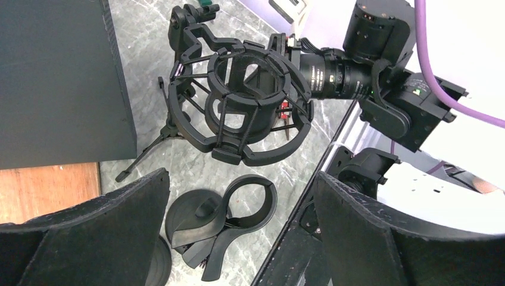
Prompt: In this wrist-cam shot, is the tripod at 169,132 on the left or the right side of the fingers?
Response: left

Prompt: Tell me whether the jaws would still fall short of the tripod at 169,132 once pushed 0.5 m along their axis.
Response: no

